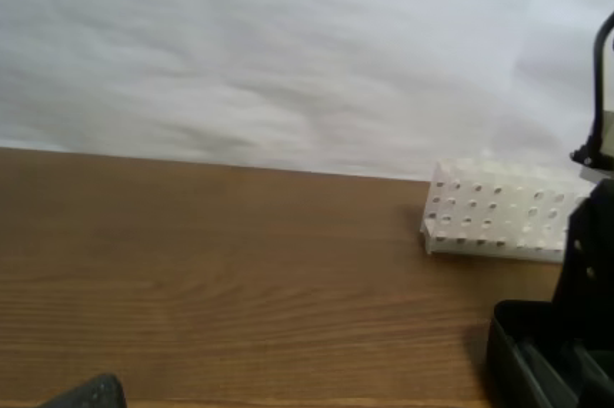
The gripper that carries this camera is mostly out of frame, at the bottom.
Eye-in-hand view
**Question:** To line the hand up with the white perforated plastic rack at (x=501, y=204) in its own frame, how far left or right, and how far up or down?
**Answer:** Right by 14.8 centimeters, then down by 11.0 centimeters

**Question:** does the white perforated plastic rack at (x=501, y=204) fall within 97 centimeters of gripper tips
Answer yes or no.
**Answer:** Yes

